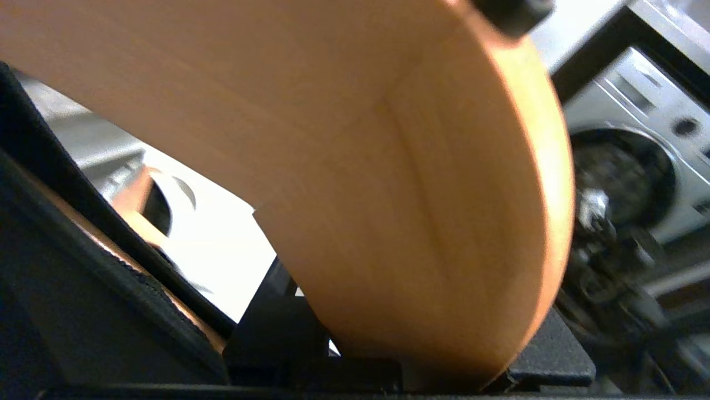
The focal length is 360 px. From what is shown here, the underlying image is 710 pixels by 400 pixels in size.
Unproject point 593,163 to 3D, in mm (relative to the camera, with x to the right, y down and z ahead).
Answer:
(839, -142, 1286)

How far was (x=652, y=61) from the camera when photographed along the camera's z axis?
1229 mm

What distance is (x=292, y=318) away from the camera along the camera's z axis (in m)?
0.087

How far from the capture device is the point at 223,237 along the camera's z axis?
0.699 metres

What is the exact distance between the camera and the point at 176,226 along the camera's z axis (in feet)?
2.238

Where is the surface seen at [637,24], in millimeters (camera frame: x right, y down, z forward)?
(949, -606, 1232)

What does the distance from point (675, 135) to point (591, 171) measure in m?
0.276

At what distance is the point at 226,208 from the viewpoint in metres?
0.727

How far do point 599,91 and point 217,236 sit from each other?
1345 mm

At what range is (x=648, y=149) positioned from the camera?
1.250m

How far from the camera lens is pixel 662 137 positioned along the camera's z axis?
1.226 meters

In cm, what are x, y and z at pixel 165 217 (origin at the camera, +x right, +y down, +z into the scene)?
(-36.0, 2.6, 67.7)

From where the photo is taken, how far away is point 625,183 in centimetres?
127.8

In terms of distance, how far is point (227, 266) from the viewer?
0.674 metres

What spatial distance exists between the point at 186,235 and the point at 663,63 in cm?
154.7
